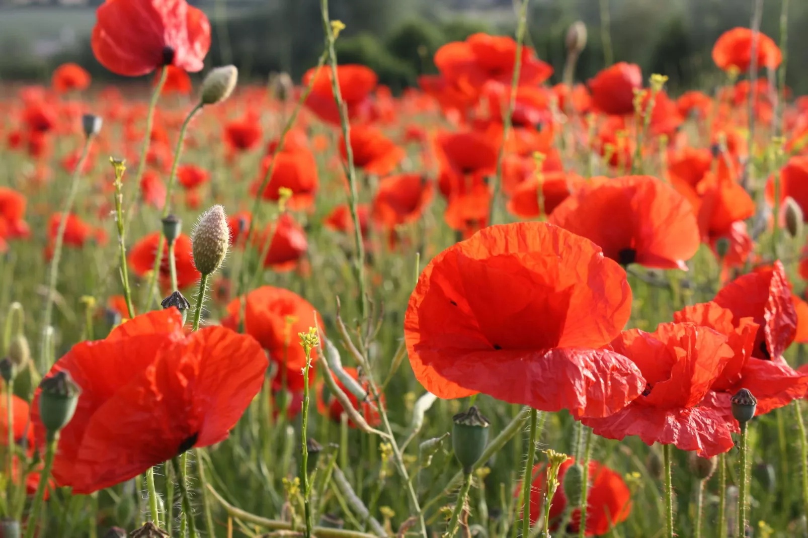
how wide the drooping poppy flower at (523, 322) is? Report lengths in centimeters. 7.0
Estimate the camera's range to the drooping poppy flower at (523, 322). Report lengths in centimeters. 36.4
